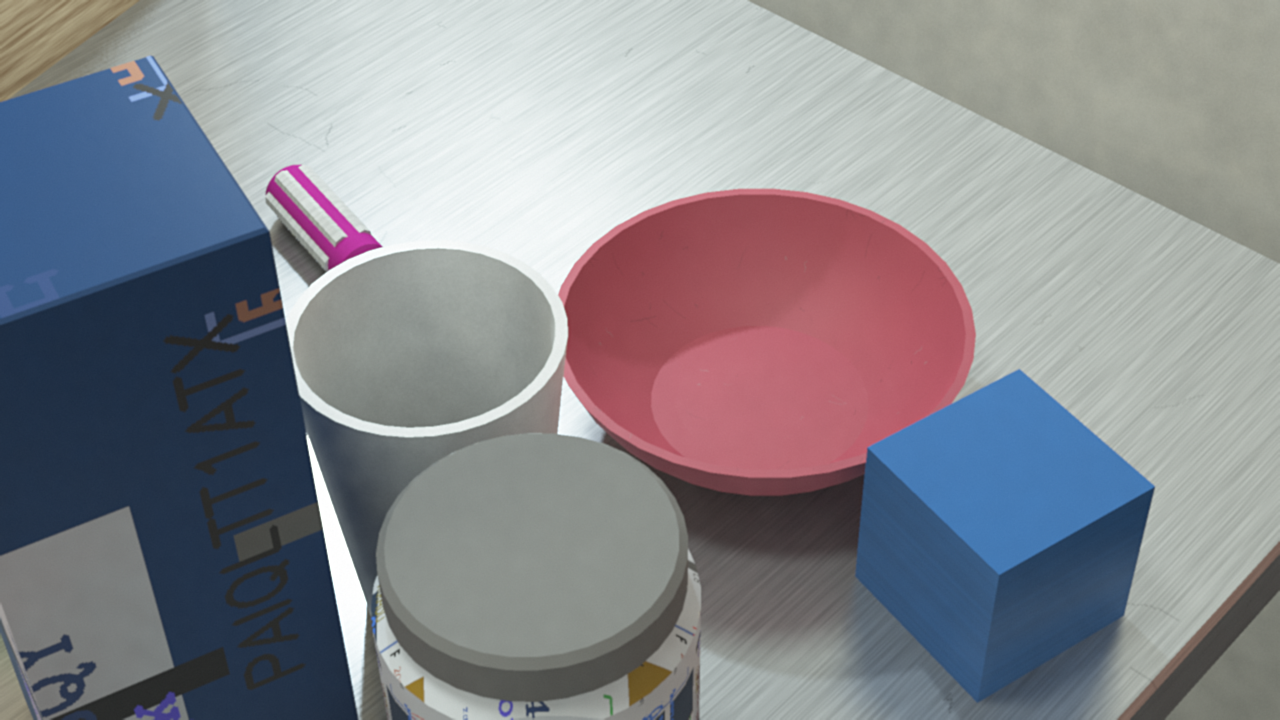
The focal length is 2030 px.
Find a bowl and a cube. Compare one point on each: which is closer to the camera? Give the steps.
Bowl: at (762, 337), depth: about 64.9 cm
Cube: at (1000, 532), depth: about 52.3 cm
Compare the depths: 52.3 < 64.9
Closer: cube
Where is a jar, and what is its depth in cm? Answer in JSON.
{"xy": [537, 588], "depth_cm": 44.2}
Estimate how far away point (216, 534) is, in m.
0.45
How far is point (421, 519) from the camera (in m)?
0.46
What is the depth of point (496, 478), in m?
0.47
